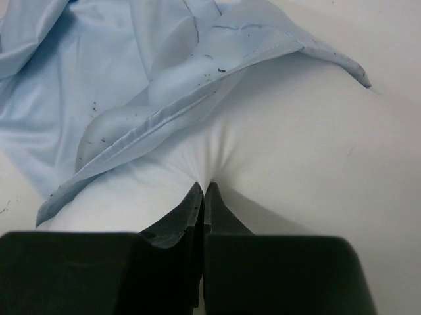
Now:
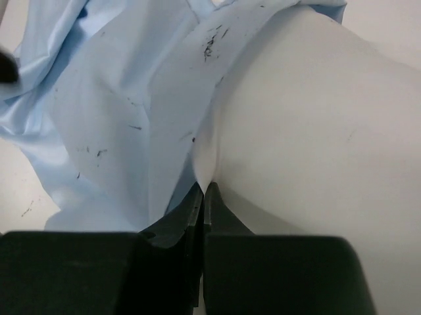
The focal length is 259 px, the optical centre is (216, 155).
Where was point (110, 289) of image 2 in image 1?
on the gripper
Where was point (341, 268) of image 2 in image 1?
on the gripper
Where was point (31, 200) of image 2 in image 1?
[9, 198]
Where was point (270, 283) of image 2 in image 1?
on the gripper
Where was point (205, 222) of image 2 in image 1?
on the gripper
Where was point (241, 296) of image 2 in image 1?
on the gripper
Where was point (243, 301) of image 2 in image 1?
on the gripper
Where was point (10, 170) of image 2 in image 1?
out of view
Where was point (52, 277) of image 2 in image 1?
on the gripper
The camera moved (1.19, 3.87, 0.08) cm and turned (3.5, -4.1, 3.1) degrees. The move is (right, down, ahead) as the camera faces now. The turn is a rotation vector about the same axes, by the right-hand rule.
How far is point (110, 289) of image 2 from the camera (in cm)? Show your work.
In image 1: it moves with the camera, so can't triangulate
Depth: about 2.9 cm
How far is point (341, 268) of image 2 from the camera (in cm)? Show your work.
In image 1: it moves with the camera, so can't triangulate
Depth: about 3.1 cm
